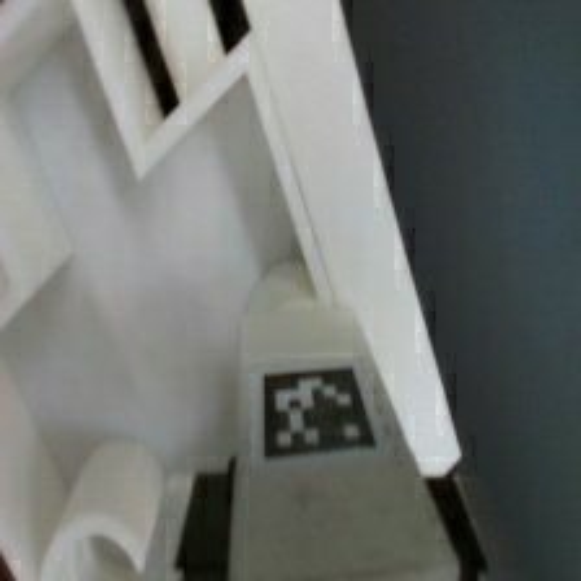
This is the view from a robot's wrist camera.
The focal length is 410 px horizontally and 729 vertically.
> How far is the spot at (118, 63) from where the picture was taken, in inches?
4.1in.
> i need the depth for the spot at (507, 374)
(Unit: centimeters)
15.6cm.
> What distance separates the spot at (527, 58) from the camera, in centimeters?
13.8cm.
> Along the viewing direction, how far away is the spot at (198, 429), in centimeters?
14.6cm.
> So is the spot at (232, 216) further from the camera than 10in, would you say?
No.
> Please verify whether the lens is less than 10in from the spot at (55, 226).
Yes.
